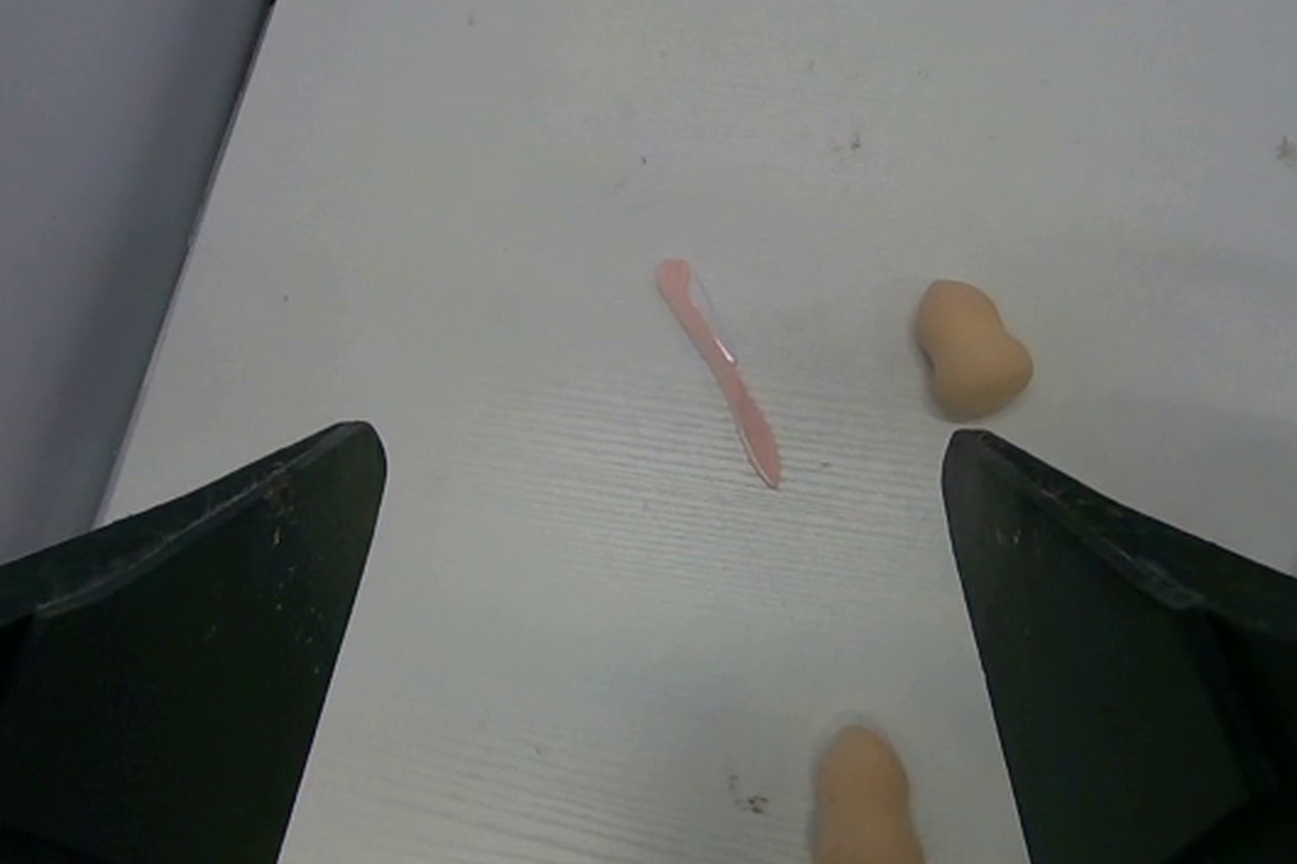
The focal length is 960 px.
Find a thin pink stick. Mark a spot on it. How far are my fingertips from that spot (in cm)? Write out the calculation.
Where the fingertips would meet: pixel (662, 445), depth ≈ 14.9 cm
Thin pink stick: pixel (720, 370), depth ≈ 39.9 cm
Ahead = object depth − fingertip depth = 39.9 − 14.9 = 25.0 cm
Right of the fingertips ≈ 1.5 cm
Down from the fingertips ≈ -0.3 cm
Straight-line distance = √(ahead² + right² + down²) = √(25.0² + 1.5² + (-0.3)²) = 25.0 cm
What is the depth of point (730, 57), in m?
0.442
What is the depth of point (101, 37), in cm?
42.0
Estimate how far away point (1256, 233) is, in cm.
40.6
